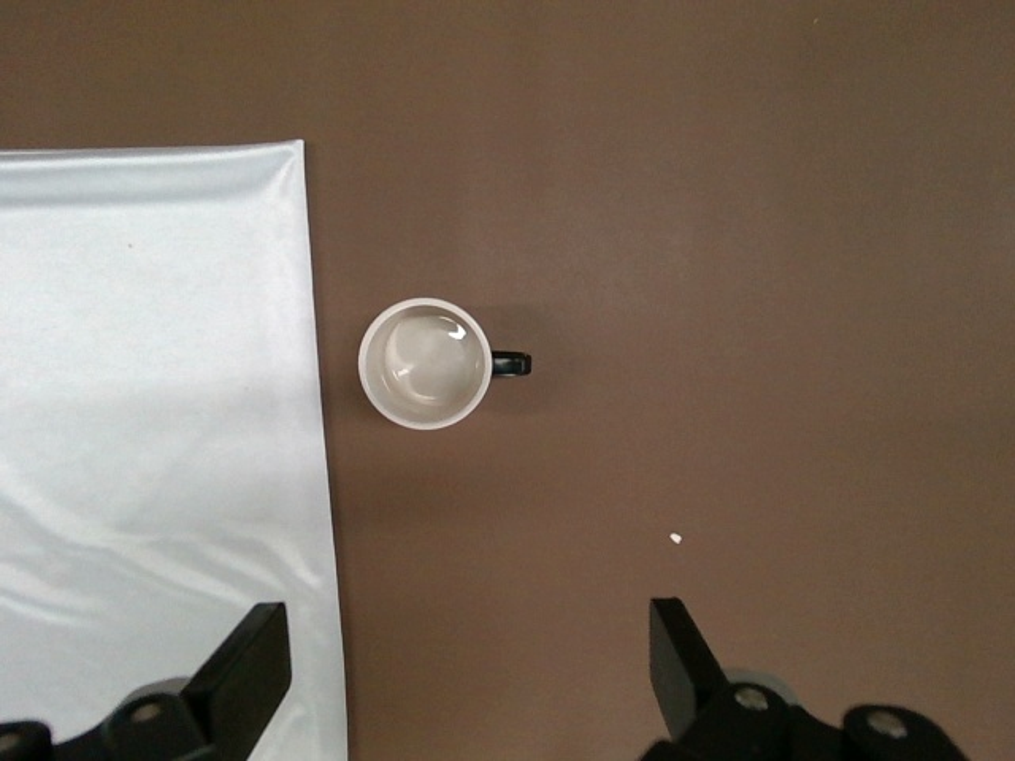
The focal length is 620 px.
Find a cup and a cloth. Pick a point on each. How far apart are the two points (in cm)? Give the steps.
Cup: pixel (428, 363), depth ≈ 52.4 cm
Cloth: pixel (167, 506), depth ≈ 52.7 cm
Gap across the image ≈ 25.9 cm
Depth gap = 52.7 - 52.4 = 0.3 cm
Total distance = √(gap across the image² + depth gap²) = √(25.9² + 0.3²) = 25.9 cm
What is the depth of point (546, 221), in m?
0.52
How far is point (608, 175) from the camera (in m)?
0.51
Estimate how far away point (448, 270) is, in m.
0.52
